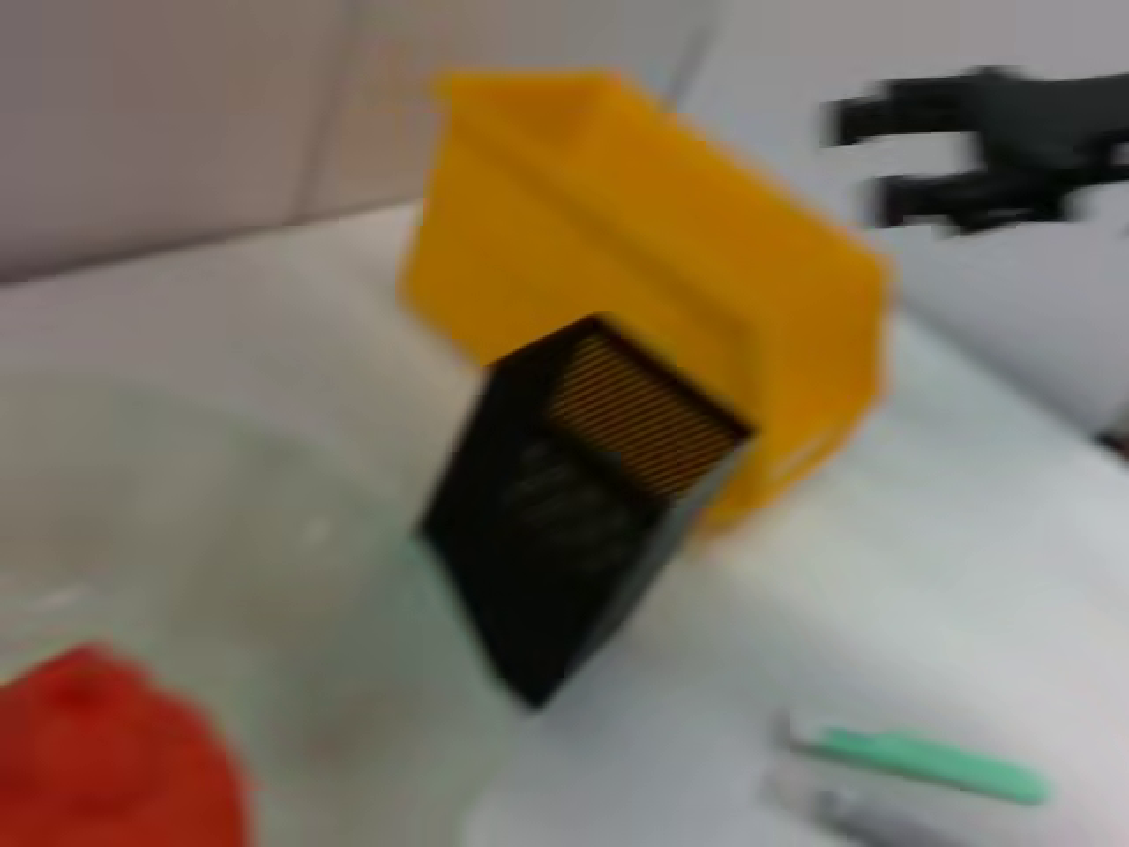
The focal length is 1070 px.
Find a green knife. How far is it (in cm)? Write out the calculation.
Position in the image: (919, 763)
Edges: (914, 781), (924, 738)
Span in the image = sqrt((924 - 914)^2 + (781 - 738)^2) = 44 px
Physical span: about 1.7 cm
Depth = focal length * physical span / span in the image = 1070 * 1.7 / 44 = 41.3 cm
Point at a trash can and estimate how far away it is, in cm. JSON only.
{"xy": [653, 300], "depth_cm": 43.4}
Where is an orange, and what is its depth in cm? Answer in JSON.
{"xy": [104, 759], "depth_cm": 22.9}
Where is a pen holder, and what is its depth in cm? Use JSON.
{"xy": [575, 493], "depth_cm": 32.7}
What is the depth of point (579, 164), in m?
0.569
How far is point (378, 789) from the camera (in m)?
0.307
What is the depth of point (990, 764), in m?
0.438
